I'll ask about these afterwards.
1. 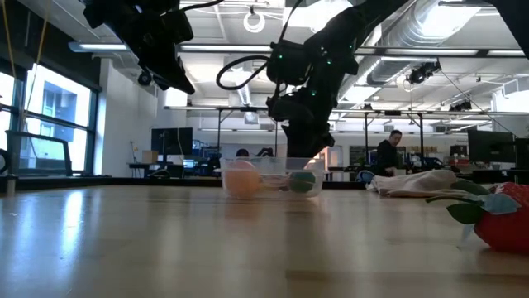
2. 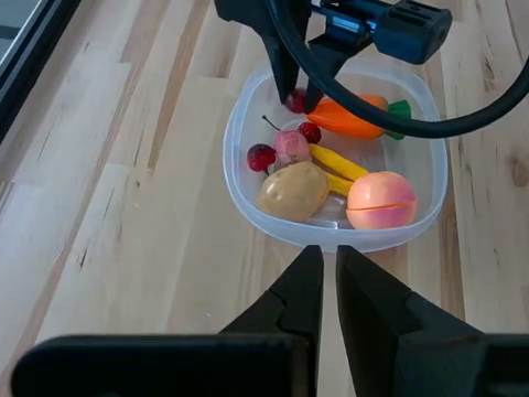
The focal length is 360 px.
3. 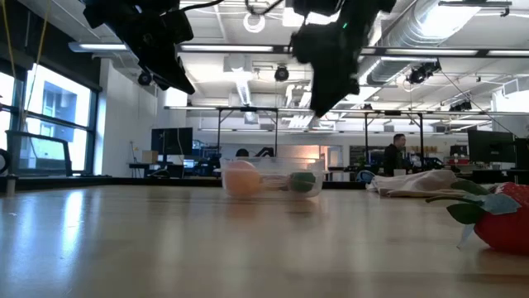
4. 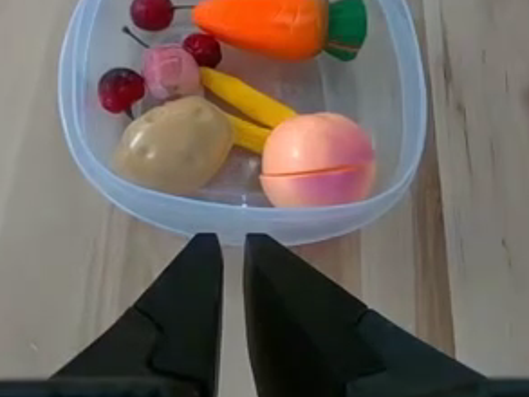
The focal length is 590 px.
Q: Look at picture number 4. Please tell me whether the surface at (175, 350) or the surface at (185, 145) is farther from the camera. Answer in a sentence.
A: The surface at (185, 145) is further away.
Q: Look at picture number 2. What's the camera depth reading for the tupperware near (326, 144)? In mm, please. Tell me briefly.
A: Close to 332 millimeters.
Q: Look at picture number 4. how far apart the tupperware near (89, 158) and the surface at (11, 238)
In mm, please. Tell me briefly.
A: About 55 millimeters apart.
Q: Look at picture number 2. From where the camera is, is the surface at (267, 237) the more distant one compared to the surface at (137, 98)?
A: no
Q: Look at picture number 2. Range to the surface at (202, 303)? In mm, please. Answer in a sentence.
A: Its depth is about 274 millimeters.
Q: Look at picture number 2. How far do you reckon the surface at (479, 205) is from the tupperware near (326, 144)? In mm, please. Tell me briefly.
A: Just about 149 millimeters.
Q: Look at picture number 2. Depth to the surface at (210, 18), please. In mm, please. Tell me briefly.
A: Depth: 414 millimeters.
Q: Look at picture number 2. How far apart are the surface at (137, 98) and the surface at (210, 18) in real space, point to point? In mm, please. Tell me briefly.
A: About 133 millimeters apart.
